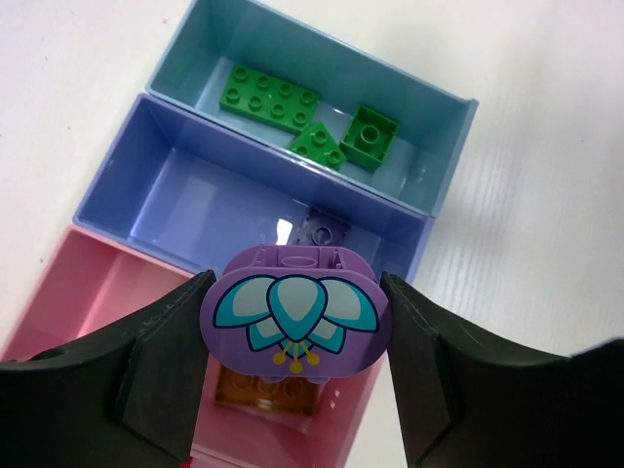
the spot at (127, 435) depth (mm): 77
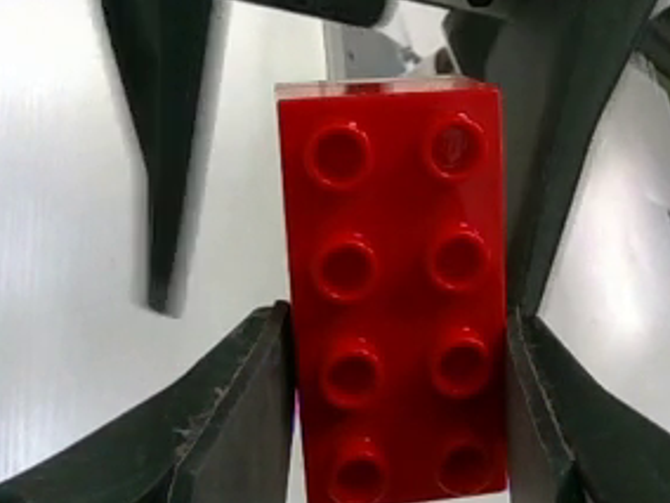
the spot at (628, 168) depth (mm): 977
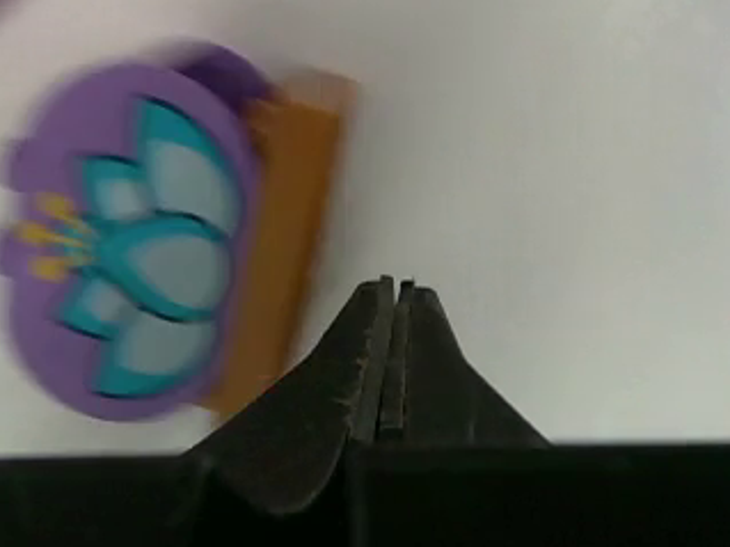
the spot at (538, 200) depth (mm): 171
